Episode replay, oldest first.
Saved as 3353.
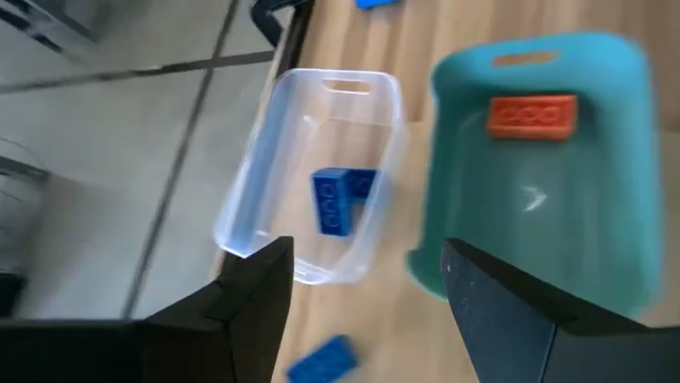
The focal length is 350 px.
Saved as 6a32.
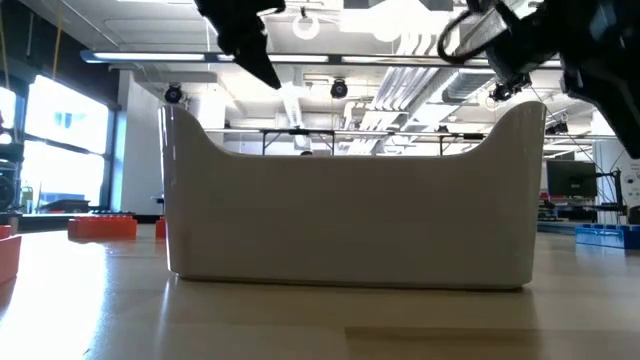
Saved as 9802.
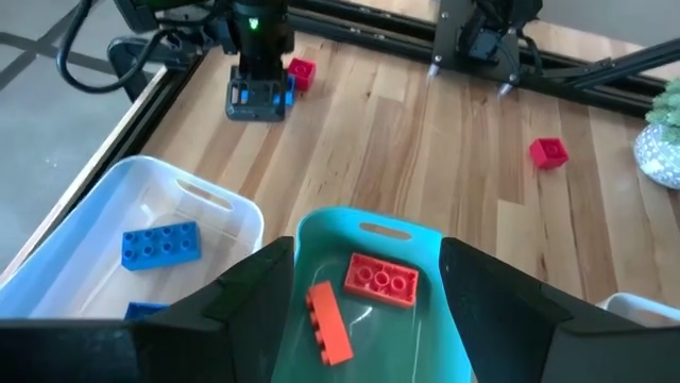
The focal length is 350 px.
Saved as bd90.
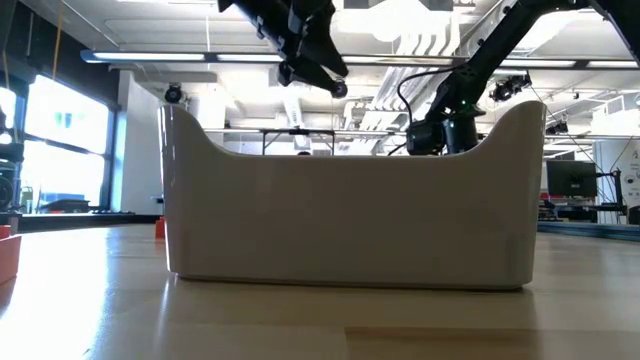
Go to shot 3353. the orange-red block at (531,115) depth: 29.9 cm
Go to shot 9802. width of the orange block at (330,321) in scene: 2.5 cm
